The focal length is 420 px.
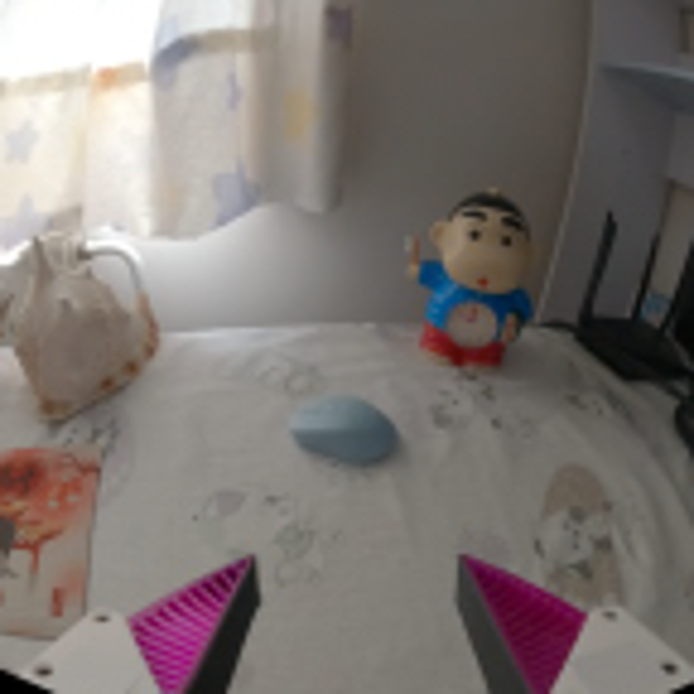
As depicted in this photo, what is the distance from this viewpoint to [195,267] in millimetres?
772

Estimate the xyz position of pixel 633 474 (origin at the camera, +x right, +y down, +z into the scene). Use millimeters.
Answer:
(324, 133, 378)

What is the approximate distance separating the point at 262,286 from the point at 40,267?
473 mm

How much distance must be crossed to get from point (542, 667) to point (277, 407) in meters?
0.388

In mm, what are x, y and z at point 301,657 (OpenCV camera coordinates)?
(-32, 200, 219)

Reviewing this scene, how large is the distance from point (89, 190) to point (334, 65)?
1.407ft

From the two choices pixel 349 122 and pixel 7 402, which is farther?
pixel 349 122

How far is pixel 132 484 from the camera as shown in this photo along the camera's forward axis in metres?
0.329

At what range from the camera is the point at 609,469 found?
385mm

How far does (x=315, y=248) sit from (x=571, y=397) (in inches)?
20.35

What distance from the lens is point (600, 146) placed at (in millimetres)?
660

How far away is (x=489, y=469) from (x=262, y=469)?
21.5 cm

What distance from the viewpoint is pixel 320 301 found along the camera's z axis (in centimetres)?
83.9

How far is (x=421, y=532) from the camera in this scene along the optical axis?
1.035 ft

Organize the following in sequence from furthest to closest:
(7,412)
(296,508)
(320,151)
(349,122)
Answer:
(349,122) → (320,151) → (7,412) → (296,508)

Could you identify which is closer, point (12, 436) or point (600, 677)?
point (600, 677)

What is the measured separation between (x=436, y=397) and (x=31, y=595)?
0.457 meters

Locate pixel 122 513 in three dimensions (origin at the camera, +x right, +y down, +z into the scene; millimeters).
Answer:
(-193, 134, 301)

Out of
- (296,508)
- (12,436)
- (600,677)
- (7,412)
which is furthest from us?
(7,412)

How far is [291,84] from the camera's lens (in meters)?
0.575

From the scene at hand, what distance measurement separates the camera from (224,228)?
2.431 ft

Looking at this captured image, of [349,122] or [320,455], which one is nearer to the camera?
[320,455]

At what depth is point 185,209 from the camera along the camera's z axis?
0.557 metres
